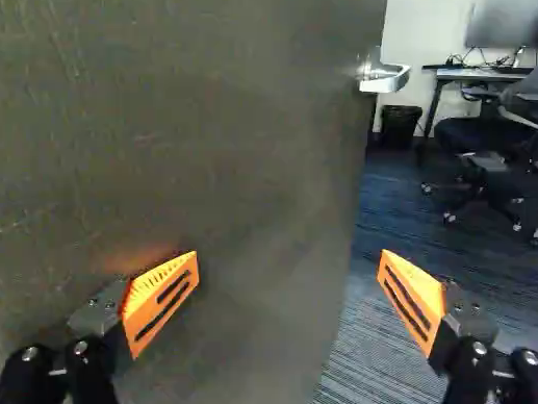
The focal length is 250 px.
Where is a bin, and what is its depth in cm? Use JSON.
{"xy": [398, 127], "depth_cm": 252.2}
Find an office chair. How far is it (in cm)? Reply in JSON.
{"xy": [537, 111], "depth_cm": 129.1}
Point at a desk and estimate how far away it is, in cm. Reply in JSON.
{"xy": [469, 74], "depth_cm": 189.7}
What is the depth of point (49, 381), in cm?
9.4
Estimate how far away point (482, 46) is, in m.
2.007
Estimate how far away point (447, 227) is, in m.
1.566
